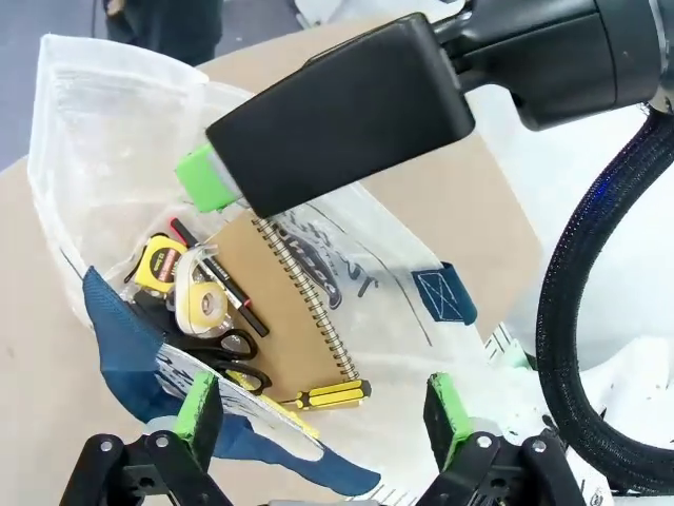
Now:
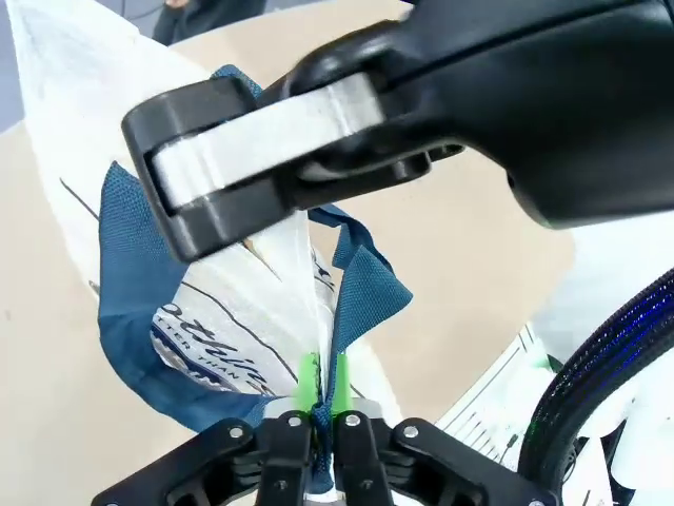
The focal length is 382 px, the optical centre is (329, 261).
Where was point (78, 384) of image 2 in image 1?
[83, 413]
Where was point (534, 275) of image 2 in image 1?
[502, 278]
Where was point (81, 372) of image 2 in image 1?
[85, 402]
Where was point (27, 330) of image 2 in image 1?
[32, 366]
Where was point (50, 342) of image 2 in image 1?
[53, 375]
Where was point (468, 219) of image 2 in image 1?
[432, 232]
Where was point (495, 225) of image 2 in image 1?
[460, 234]
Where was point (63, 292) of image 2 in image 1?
[63, 328]
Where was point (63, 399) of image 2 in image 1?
[70, 427]
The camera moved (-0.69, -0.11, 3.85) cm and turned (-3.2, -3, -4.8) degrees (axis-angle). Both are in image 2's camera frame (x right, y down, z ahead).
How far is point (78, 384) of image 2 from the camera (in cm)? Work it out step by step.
Match in image 1: (83, 413)
Lens distortion: too large to triangulate
Depth by eye: about 32.1 cm
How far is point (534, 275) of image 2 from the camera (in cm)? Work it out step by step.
Match in image 1: (502, 278)
Lens distortion: too large to triangulate
Depth by eye: about 61.7 cm
